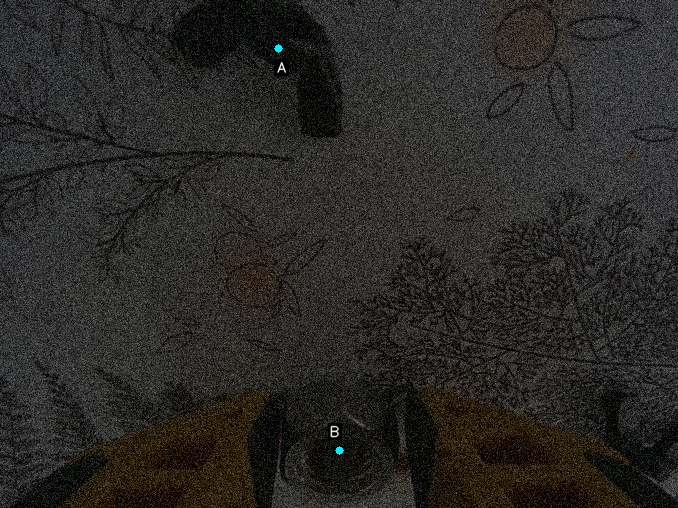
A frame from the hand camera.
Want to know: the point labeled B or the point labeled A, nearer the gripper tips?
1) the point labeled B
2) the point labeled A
1)
